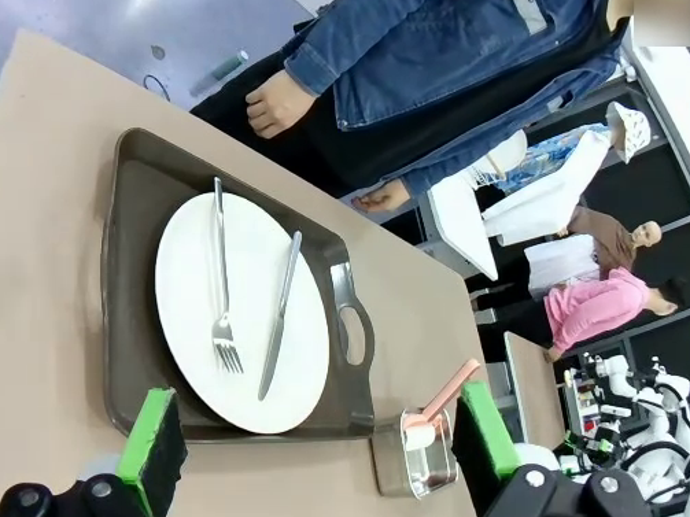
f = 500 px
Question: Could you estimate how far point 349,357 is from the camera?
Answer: 26.3 inches

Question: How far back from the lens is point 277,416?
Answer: 18.8 inches

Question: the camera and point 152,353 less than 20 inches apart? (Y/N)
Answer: Y

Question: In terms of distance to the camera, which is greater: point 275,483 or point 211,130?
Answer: Point 211,130

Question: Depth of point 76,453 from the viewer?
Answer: 11.9 inches

